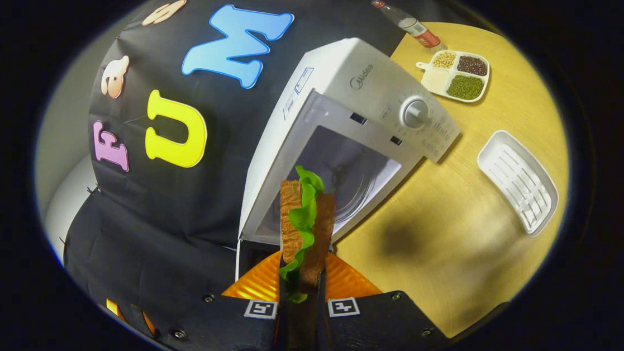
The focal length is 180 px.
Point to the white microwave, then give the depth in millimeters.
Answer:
(365, 85), 152 millimeters

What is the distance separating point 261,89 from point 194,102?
23.3cm

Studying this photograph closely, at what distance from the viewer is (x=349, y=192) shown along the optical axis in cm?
40.2

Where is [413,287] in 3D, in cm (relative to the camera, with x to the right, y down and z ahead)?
(18.6, 22.2, 21.5)

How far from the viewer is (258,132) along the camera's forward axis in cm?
56.5

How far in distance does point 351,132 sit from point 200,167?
0.605 meters

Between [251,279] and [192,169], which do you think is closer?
[251,279]

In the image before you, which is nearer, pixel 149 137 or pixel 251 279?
pixel 251 279

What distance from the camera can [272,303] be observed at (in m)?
0.059

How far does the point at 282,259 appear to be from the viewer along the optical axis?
0.114m

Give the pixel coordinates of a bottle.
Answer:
(409, 22)

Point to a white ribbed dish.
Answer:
(518, 182)

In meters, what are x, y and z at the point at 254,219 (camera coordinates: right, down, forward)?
(-0.108, 0.095, 0.314)

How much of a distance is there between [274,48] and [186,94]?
1.081 ft

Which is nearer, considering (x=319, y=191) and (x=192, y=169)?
(x=319, y=191)

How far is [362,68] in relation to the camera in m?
0.139

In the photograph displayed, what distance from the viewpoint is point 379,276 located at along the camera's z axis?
0.960ft

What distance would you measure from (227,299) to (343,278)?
6.8cm

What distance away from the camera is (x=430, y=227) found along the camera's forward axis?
0.797ft

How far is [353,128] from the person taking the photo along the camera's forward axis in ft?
0.723
